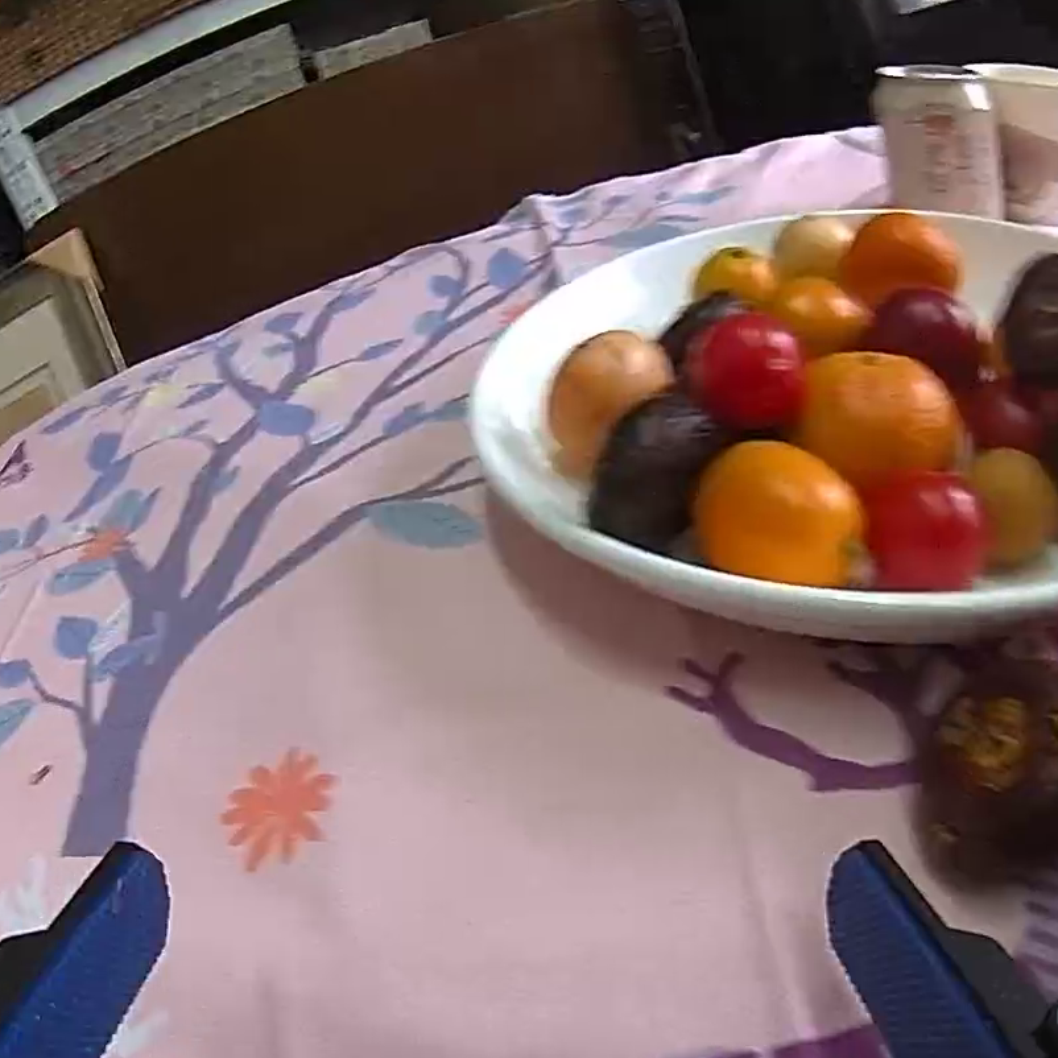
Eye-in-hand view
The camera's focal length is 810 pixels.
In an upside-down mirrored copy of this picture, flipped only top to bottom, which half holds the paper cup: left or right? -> right
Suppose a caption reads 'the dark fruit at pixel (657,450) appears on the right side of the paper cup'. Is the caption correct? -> no
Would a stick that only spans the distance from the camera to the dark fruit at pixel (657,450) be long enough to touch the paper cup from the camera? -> no
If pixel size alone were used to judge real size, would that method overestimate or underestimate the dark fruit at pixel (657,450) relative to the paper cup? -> overestimate
